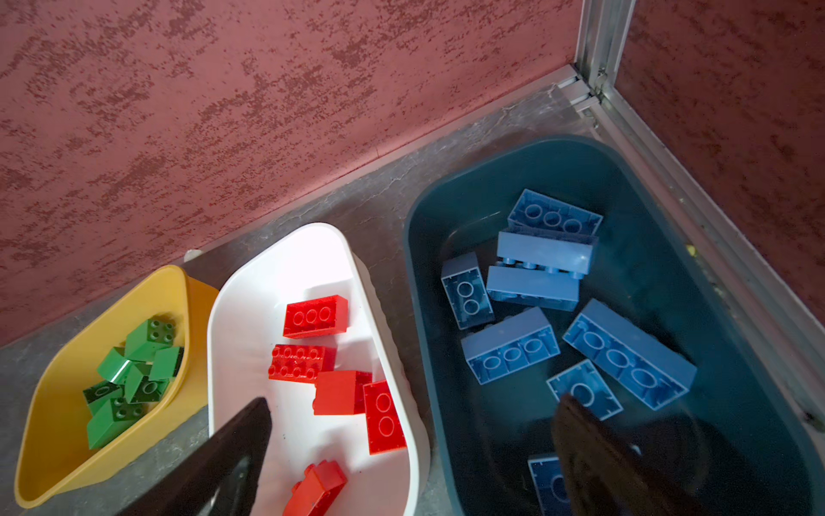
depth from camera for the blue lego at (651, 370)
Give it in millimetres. 180 millimetres
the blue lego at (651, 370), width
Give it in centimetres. 3.6 centimetres
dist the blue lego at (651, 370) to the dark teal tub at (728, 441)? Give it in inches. 1.8 inches
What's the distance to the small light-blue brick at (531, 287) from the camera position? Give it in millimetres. 218 millimetres
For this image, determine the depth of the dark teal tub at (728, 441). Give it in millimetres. 162 millimetres
